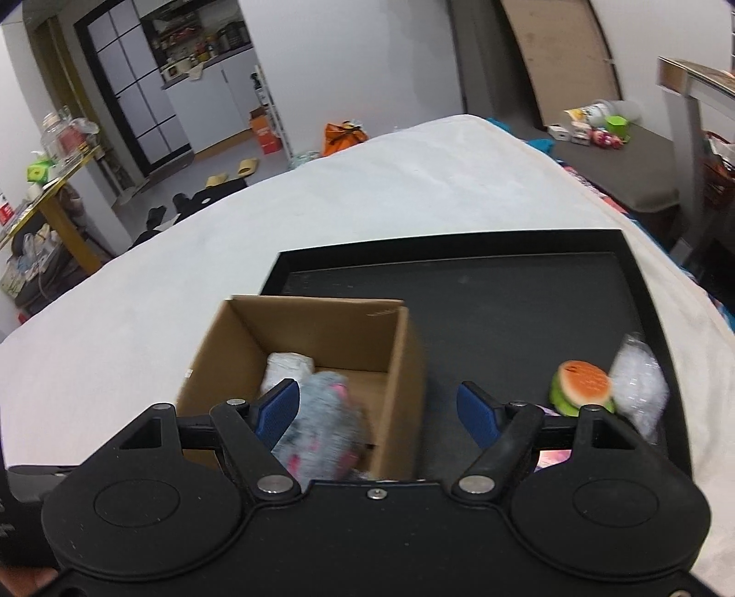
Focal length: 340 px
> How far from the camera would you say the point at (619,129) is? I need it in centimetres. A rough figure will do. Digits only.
51
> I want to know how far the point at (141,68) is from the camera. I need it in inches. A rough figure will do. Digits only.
70
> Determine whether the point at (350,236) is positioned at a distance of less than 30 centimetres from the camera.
no
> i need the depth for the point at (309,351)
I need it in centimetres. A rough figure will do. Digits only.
27
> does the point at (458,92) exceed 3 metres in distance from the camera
no
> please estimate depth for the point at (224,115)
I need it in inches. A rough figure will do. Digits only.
80
